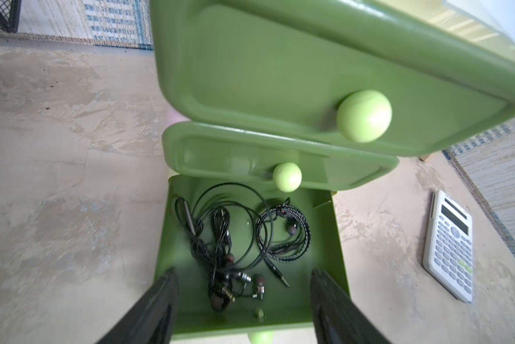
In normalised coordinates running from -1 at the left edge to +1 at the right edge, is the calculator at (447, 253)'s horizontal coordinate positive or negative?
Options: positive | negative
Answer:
positive
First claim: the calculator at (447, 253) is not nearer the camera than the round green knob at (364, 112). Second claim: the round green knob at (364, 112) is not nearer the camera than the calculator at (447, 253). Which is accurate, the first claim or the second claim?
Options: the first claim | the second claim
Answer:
the first claim
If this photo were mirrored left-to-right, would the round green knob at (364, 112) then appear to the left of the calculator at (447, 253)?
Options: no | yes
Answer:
no
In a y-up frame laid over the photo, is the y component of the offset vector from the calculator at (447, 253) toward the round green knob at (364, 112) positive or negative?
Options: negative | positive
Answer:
positive
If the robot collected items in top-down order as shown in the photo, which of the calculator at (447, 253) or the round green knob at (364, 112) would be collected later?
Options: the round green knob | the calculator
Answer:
the calculator
